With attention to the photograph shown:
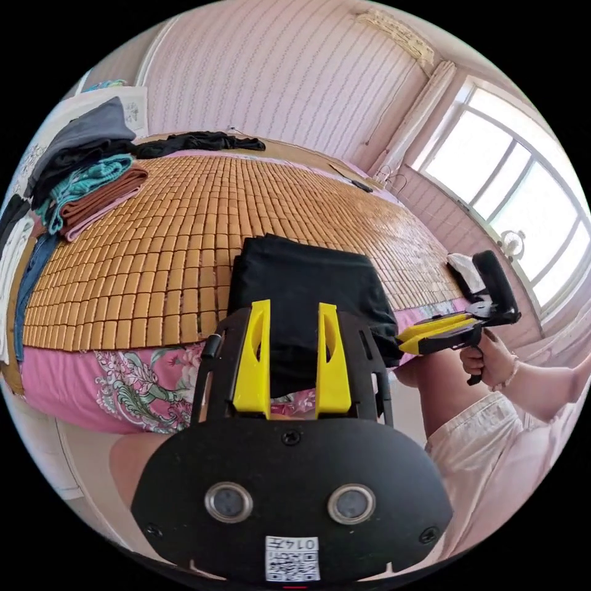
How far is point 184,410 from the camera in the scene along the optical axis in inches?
6.22

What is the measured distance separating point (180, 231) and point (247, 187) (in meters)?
0.31

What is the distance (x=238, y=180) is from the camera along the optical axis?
494 millimetres

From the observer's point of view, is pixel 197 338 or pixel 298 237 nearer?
pixel 197 338

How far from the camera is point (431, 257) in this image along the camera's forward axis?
2.365 ft

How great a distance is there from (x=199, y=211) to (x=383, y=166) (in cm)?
214.5

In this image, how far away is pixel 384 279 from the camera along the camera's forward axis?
1.418 feet

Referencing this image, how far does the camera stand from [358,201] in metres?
0.77

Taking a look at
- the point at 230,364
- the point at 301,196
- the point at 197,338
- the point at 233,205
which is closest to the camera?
the point at 230,364

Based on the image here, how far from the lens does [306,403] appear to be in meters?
0.22

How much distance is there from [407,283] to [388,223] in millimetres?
441

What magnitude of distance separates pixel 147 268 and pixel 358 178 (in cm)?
154.2

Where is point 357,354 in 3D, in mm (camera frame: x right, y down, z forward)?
(30, 27, 82)

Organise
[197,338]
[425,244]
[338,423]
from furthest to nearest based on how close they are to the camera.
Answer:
1. [425,244]
2. [197,338]
3. [338,423]

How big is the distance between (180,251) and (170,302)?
10.8 centimetres

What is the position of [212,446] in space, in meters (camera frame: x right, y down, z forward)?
(-0.027, 0.047, 0.040)

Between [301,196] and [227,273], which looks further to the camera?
[301,196]

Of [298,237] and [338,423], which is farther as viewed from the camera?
[298,237]

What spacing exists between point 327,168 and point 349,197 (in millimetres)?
505

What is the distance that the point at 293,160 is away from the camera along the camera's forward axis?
0.91m

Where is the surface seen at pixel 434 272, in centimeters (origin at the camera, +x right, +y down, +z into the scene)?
(60.1, -12.5, 62.1)

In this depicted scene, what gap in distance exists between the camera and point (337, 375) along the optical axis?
0.07 meters

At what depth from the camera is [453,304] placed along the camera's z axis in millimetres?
536
